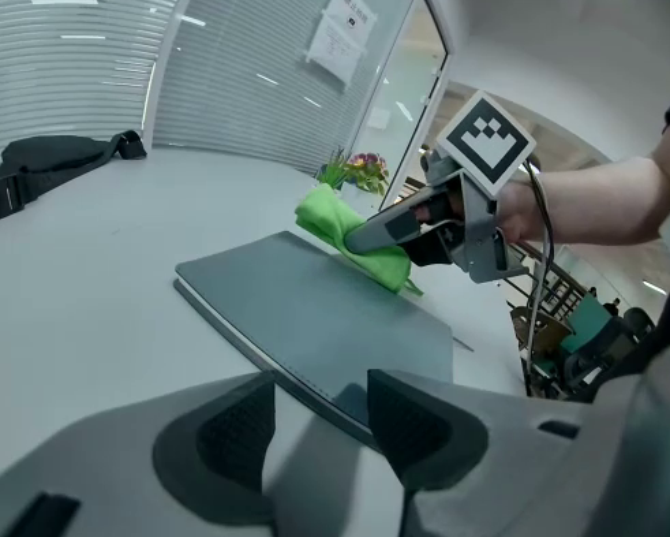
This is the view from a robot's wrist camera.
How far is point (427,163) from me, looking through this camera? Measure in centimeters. 19.2 cm
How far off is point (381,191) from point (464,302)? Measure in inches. 11.2 in
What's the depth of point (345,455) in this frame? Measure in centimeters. 8.2 cm
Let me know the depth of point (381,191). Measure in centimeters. 44.2 cm
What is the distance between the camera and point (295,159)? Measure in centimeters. 96.5 cm
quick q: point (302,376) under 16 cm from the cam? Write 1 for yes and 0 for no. 1
